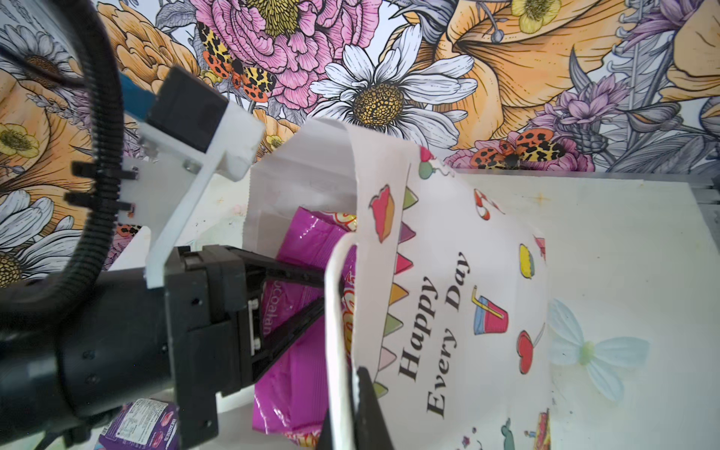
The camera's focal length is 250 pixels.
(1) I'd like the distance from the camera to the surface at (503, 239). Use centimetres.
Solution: I'd say 18.5 cm.
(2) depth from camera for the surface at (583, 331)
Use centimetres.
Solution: It's 33.0 cm away.
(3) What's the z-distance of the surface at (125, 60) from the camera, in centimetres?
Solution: Roughly 57.2 cm from the viewpoint.
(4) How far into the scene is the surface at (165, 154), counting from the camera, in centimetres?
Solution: About 11.2 cm from the camera.
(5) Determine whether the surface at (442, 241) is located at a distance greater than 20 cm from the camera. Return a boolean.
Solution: false
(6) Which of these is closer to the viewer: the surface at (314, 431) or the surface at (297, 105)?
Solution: The nearer one is the surface at (314, 431).
